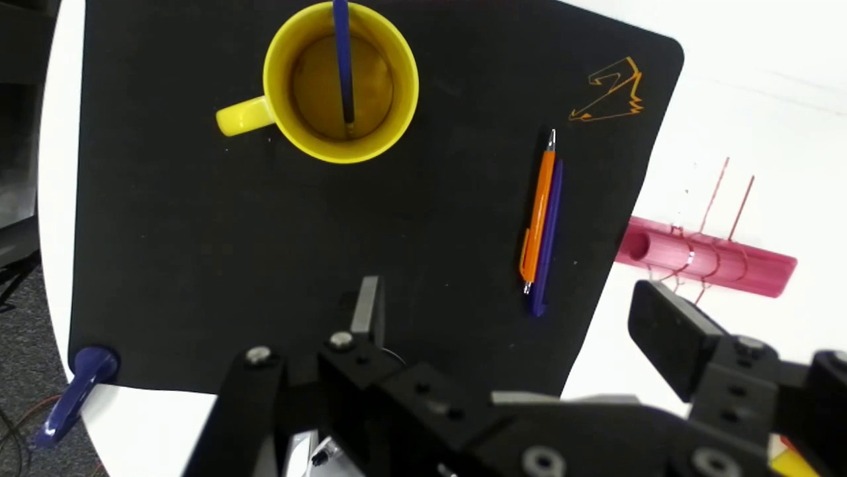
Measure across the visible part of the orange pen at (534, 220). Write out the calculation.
True size ~ 13.6 cm
Edges: (523, 290), (550, 133)
Size in pixels = sqrt((550 - 523)**2 + (290 - 133)**2) = 159 px
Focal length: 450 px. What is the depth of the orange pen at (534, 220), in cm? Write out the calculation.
Distance from the camera = focal length * true size / size in pixels = 450 * 13.6 / 159 = 38.5 cm
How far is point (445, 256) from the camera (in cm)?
38.2
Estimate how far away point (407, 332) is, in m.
0.398
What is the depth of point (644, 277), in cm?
42.0
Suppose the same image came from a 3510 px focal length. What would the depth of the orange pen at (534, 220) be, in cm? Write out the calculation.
Distance from the camera = focal length * true size / size in pixels = 3510 * 13.6 / 159 = 300.2 cm
